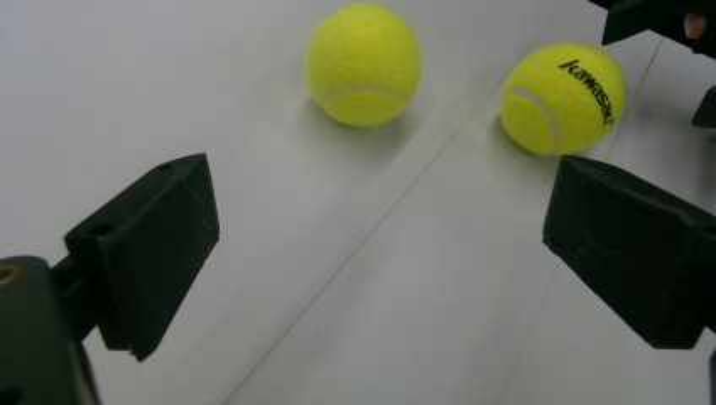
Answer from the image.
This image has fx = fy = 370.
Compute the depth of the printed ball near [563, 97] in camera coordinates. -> It's roughly 0.198 m from the lens.
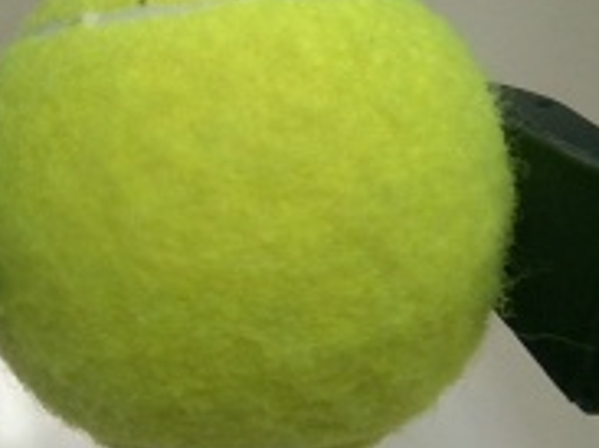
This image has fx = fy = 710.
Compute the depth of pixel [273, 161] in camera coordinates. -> It's roughly 0.068 m from the lens.
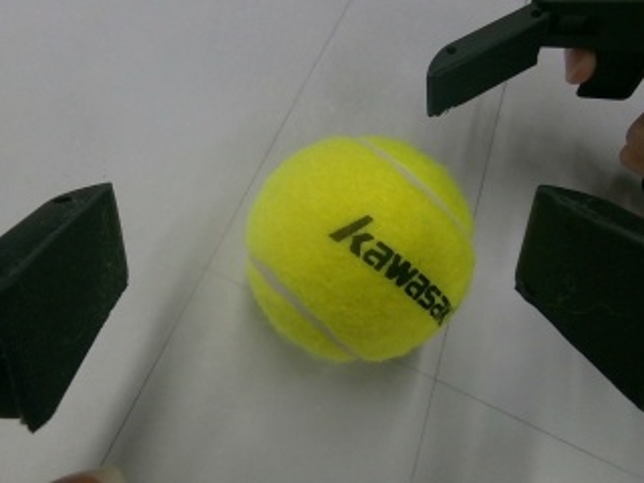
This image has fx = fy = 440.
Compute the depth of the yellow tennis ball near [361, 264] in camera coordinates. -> It's roughly 0.103 m from the lens.
